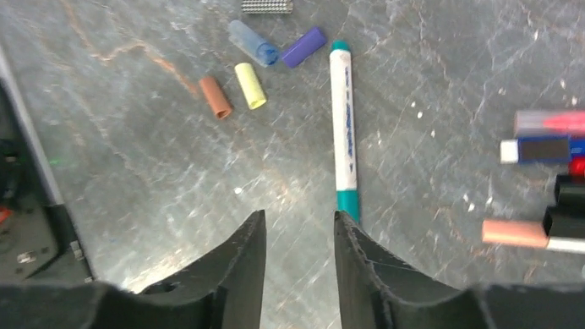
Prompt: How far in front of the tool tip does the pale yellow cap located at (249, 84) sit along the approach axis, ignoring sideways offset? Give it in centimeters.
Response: 12.6 cm.

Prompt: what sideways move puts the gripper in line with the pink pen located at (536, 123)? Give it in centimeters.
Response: 12.1 cm right.

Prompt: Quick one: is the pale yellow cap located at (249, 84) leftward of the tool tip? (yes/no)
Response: Yes.

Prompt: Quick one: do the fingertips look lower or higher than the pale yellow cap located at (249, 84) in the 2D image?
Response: Lower.

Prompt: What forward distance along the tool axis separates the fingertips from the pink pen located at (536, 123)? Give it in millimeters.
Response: 58 mm.

